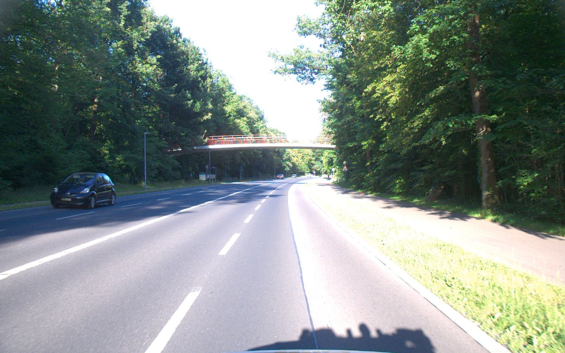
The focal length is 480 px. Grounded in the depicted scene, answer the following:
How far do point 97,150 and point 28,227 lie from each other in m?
37.6

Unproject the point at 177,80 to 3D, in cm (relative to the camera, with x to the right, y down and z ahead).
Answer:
(-1535, -1241, 6651)

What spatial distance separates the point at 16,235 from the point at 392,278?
8.75m

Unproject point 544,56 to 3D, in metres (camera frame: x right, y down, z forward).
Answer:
(12.48, -5.43, 23.00)

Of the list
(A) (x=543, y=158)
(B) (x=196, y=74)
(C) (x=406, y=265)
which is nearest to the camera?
(C) (x=406, y=265)

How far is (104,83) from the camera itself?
4629 cm

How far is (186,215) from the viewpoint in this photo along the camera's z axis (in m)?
17.0

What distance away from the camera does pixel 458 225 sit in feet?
46.4

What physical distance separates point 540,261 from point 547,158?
857cm

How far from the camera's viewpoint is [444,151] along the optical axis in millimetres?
26420

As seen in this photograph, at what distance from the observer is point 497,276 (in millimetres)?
6765

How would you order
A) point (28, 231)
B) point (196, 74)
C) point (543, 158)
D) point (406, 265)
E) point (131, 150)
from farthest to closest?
point (196, 74), point (131, 150), point (543, 158), point (28, 231), point (406, 265)

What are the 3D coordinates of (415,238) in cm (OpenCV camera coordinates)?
(289, 140, 1074)

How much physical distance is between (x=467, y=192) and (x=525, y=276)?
17.4 metres

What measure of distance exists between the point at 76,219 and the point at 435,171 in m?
16.0

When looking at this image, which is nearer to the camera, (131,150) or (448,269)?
(448,269)

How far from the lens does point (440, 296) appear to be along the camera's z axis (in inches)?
241

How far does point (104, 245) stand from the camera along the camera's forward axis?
9730 millimetres

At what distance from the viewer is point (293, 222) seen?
48.6ft

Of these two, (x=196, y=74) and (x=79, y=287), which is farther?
(x=196, y=74)

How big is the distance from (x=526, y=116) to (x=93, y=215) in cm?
1527

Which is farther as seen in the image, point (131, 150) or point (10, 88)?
point (131, 150)

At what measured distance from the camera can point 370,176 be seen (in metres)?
40.2
